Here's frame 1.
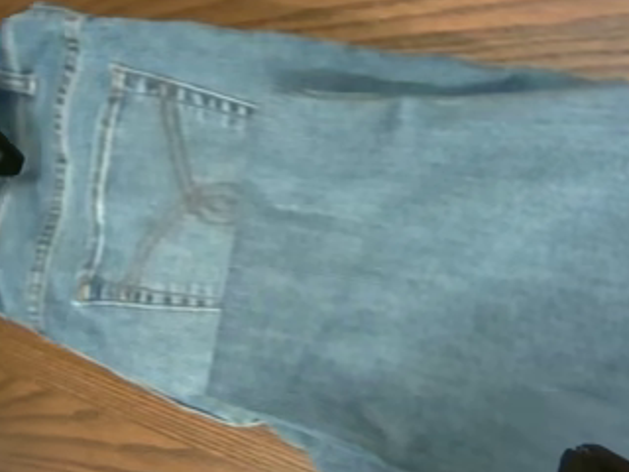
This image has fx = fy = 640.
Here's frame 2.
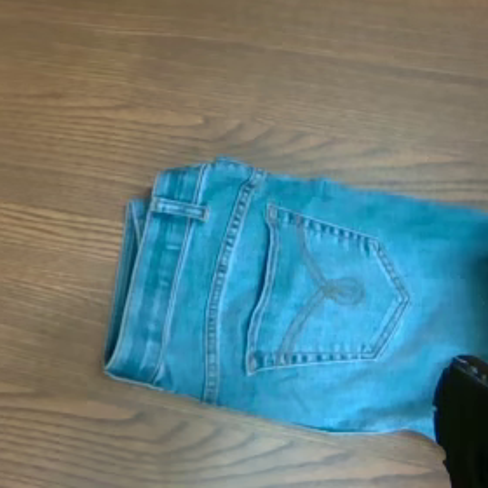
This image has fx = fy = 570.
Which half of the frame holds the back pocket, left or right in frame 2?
right
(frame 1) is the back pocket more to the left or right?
left
